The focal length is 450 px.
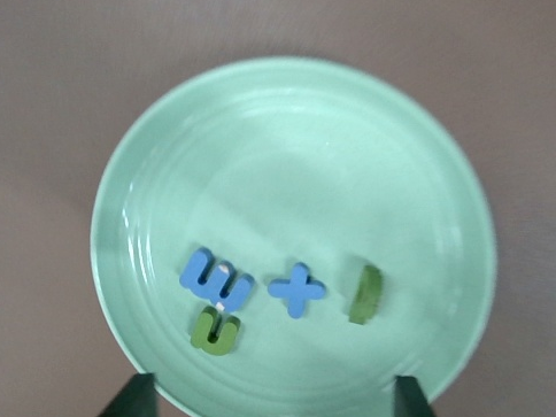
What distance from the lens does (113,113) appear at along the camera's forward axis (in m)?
0.245

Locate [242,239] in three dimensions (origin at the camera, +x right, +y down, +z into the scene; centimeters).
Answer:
(-1.9, 1.7, 24.3)

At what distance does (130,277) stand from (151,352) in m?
0.044

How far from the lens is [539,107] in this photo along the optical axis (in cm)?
21.0

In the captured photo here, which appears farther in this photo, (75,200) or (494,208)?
(75,200)

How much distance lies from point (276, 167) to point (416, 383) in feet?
0.425

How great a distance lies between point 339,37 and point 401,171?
0.072 metres

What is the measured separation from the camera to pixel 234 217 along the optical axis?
0.241 meters

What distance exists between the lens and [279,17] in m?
0.222

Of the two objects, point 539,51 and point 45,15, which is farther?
point 45,15

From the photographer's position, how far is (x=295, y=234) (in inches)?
9.36

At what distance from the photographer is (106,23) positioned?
0.236 m

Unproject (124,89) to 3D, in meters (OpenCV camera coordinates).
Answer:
(-0.080, -0.062, 0.242)

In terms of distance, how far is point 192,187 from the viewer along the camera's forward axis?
240 millimetres

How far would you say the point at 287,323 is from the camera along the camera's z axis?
24.8 cm

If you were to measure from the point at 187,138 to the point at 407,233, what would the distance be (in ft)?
0.398

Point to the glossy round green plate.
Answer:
[391,128]

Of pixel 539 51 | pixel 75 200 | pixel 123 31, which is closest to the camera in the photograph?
pixel 539 51
